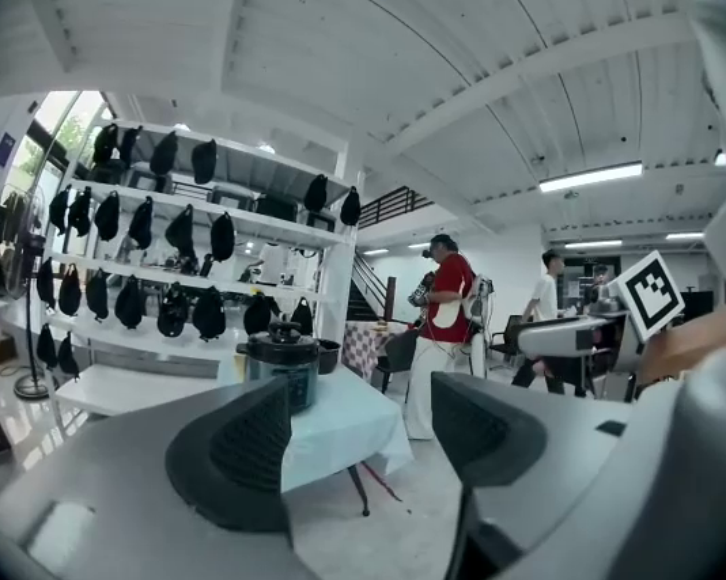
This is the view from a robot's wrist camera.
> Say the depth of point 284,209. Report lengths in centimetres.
Approx. 134.8 cm
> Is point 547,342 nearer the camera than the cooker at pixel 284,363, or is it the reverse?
Point 547,342
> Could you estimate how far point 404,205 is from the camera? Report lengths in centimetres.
Approx. 479.5 cm
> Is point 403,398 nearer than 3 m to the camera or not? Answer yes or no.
Yes
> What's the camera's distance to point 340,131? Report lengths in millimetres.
Approx. 1857 mm
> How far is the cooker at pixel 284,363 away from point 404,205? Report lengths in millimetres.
Approx. 4979 mm
